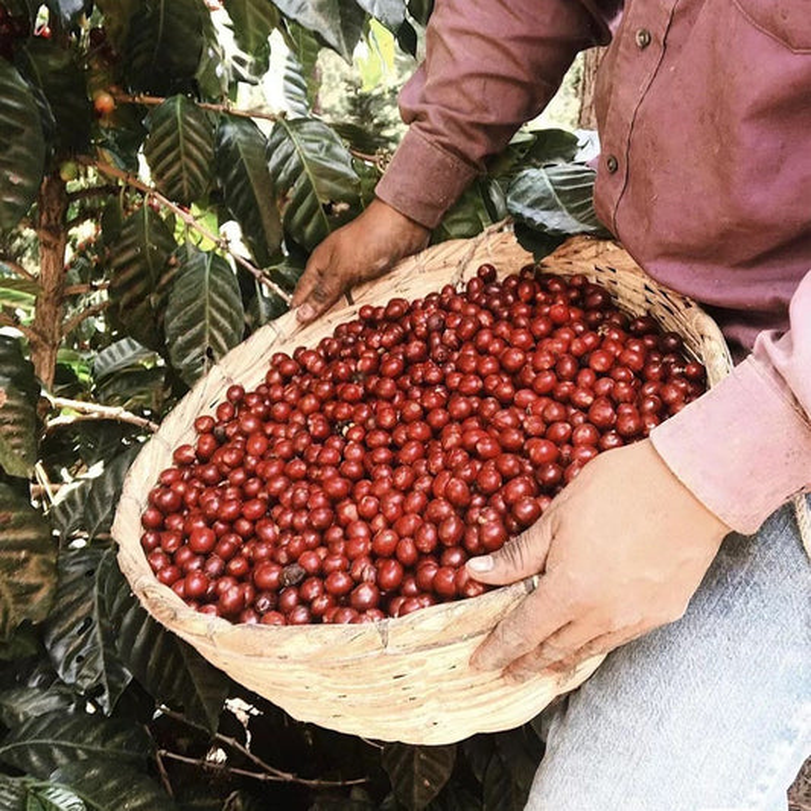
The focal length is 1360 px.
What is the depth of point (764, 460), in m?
0.777
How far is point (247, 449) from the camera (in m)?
1.066
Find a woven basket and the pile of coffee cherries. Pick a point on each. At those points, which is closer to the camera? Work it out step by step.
Woven basket: at (423, 641), depth ≈ 78.6 cm
Pile of coffee cherries: at (407, 448), depth ≈ 101.0 cm
Comparison: 78.6 < 101.0
Closer to the camera: woven basket
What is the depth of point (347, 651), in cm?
79.1
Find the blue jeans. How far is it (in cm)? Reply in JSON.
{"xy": [697, 696], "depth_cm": 85.9}
